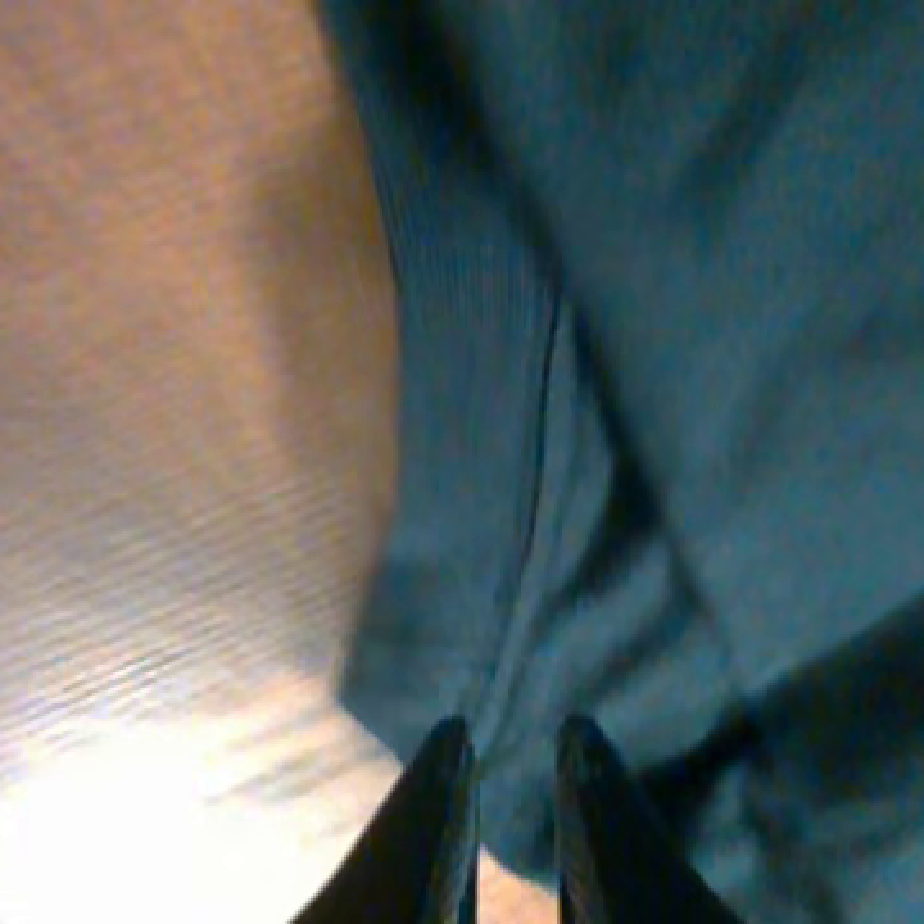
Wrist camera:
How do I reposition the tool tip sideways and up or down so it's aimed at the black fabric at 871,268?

right by 5.0cm and up by 4.5cm

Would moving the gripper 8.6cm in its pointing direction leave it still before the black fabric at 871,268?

no

